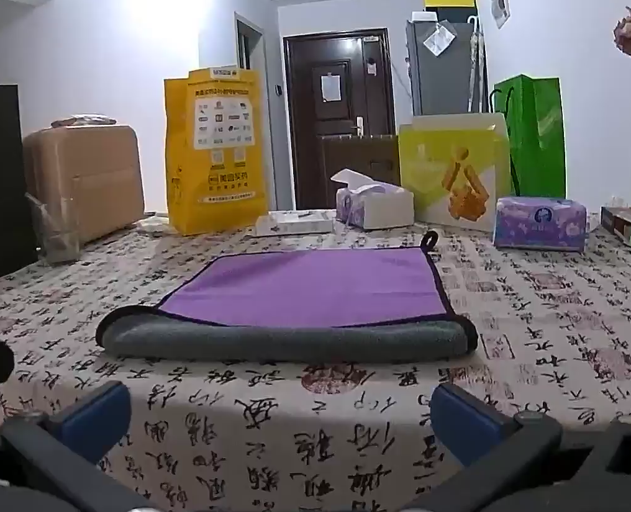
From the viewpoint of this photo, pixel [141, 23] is 295.3 cm away.
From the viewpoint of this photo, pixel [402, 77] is 481.1 cm away.
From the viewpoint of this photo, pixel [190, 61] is 297.6 cm away.
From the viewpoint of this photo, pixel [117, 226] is 91.2 cm away.
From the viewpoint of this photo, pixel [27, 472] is 6.3 cm away.
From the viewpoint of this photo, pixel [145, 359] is 34.6 cm away.
